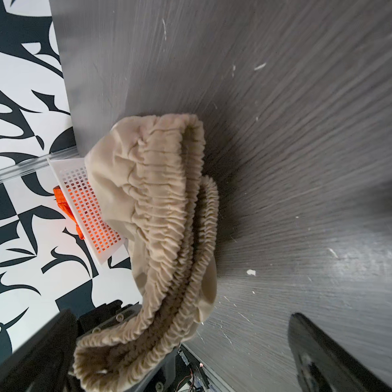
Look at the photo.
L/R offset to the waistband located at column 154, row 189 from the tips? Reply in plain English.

For the waistband located at column 154, row 189: 1.5 cm to the left.

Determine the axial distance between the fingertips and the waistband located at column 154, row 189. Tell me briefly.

Around 5.8 cm to go.

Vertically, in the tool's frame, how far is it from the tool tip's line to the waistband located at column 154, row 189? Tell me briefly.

3.2 cm up in the tool frame.

